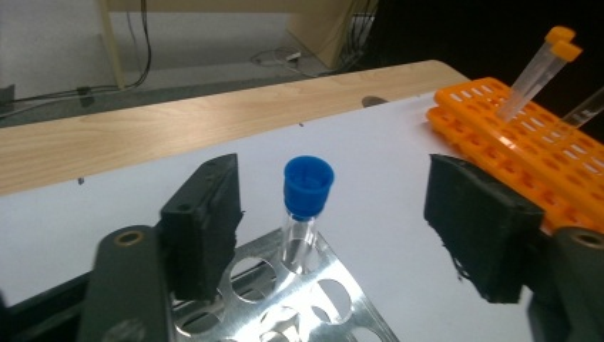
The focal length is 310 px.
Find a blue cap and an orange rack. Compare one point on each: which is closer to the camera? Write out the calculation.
Blue cap: pixel (309, 173), depth: about 10.0 cm
Orange rack: pixel (552, 168), depth: about 28.6 cm
Comparison: 10.0 < 28.6
Answer: blue cap
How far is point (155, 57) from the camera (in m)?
1.571
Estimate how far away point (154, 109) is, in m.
0.326
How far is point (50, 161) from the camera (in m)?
0.253
